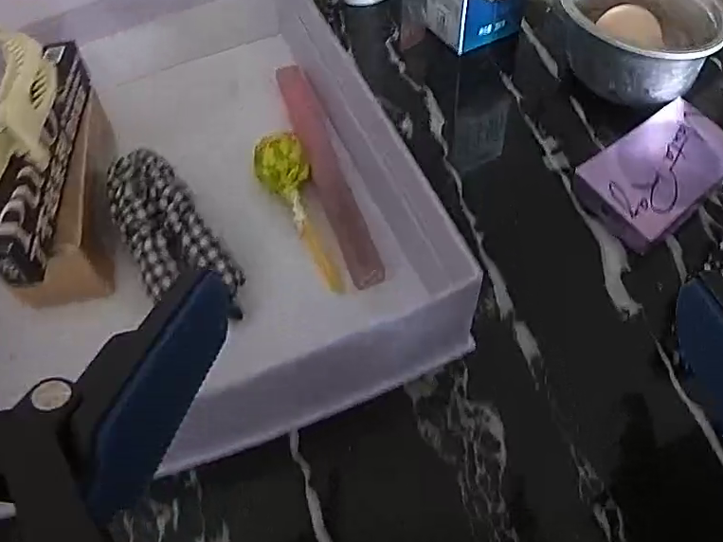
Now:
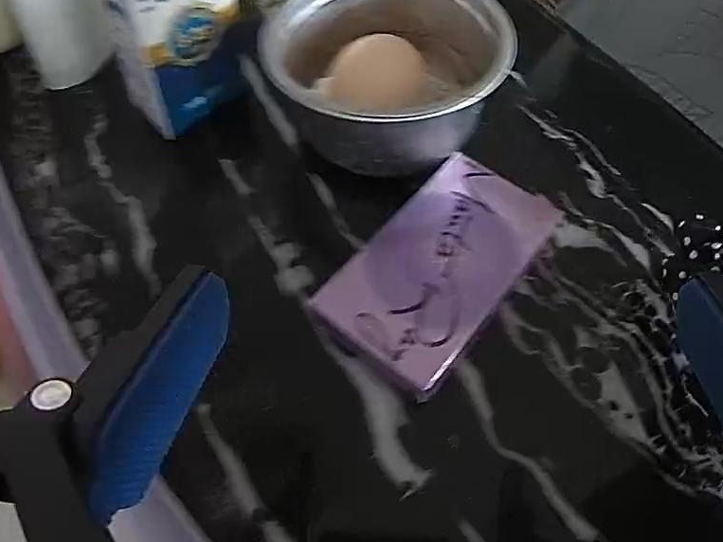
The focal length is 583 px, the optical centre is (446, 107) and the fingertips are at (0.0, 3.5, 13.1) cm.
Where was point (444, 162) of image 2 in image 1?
[670, 102]
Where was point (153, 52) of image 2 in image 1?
out of view
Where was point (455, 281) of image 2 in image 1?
[676, 176]
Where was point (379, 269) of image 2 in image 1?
[625, 158]
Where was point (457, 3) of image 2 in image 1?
out of view
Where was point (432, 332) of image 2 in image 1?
[659, 203]
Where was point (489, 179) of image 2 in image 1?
[701, 119]
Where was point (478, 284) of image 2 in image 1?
[691, 182]
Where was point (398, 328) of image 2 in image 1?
[636, 197]
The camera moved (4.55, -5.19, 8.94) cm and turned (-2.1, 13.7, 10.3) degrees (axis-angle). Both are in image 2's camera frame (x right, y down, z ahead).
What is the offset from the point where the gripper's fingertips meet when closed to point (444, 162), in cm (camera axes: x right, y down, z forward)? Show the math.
Same point in image 1: (670, 102)
Lens distortion: small
With the camera's turn undone = (670, 102) rotated by (2.1, -13.7, -10.3) degrees = (516, 56)
Shift in y = 56 - 162 = -106 px
Pixels from centre = 56 - 107 = -51 px
Depth = (focal length × move down - pixels from centre × move ahead) / shift = (583 × (-5.19) - (-51) × 8.94) / (-106) = (-3025.77 - (-455.94)) / (-106) = -2569.83 / (-106) = 24.2 cm
Right of the camera = (x - centre x) × depth / focal length = (444 - 446) × 24.2 / 583 = -0.1 cm
Down from the camera = (y - centre y) × depth / focal length = (162 - 107) × 24.2 / 583 = 2.3 cm
Offset = (right, down, depth) - fingertips = (-0.1, 2.3, 24.2) - (0.0, 3.5, 13.1) = (-0.1, -1.2, 11.1) cm
If I closed now, would that point be between the fingertips? no
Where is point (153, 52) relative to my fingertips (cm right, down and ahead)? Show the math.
Same point in image 1: out of view, so can't triangulate
Depth by eye ≈ 21.2 cm
Right of the camera ≈ -11.8 cm
Down from the camera ≈ -2.2 cm
Offset = (right, down, depth) - fingertips = (-11.8, -2.2, 21.2) - (0.0, 3.5, 13.1) = (-11.8, -5.7, 8.1) cm
If I closed now, would that point be between the fingertips? no
